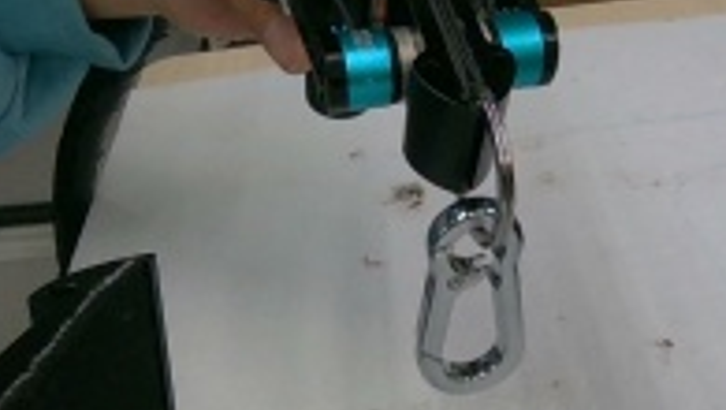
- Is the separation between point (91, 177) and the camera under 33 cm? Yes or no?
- No
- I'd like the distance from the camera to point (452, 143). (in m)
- Around 0.146 m
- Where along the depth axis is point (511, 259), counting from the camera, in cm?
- Around 15.5 cm
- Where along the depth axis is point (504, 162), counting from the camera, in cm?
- Around 14.4 cm
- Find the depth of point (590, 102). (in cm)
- Around 48.1 cm
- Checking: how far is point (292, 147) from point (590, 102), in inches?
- Around 7.0 in
